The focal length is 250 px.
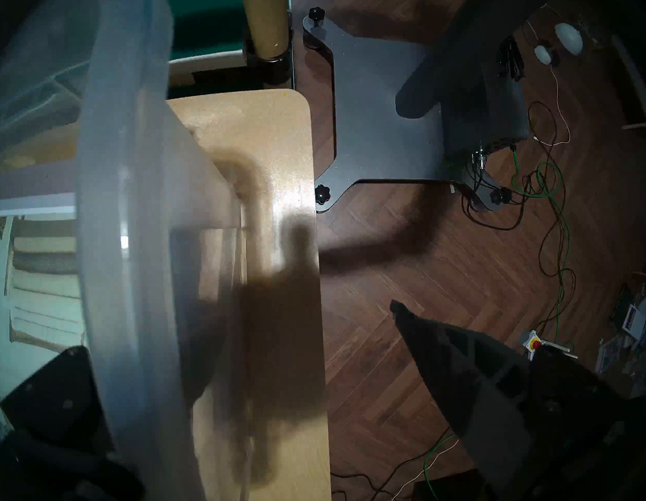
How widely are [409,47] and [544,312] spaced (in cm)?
140.9

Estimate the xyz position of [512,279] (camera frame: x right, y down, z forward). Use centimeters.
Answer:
(89.6, 13.8, 109.7)

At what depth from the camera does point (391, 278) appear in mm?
1028

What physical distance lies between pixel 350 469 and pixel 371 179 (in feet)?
4.289

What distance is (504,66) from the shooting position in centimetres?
63.8

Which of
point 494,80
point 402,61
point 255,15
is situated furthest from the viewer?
point 402,61

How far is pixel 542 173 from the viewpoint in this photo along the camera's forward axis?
3.593ft

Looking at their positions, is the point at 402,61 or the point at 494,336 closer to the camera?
the point at 402,61

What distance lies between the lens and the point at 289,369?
20.7 cm

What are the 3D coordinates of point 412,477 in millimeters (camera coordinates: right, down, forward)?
(460, 1160, 1087)

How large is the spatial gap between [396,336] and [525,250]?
752mm

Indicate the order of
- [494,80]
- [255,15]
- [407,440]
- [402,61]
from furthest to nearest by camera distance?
1. [407,440]
2. [402,61]
3. [494,80]
4. [255,15]

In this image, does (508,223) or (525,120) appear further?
(508,223)

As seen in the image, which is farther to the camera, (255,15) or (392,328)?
(392,328)

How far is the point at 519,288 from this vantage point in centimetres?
110.4

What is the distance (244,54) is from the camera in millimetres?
168

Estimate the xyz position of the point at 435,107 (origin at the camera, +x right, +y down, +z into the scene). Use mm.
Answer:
(448, -564, 927)

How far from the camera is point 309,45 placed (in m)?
0.937

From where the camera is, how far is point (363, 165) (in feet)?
3.020

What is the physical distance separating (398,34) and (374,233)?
894 millimetres

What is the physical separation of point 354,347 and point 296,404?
0.871 meters

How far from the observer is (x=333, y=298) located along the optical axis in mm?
1008

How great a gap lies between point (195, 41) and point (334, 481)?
1.551 m
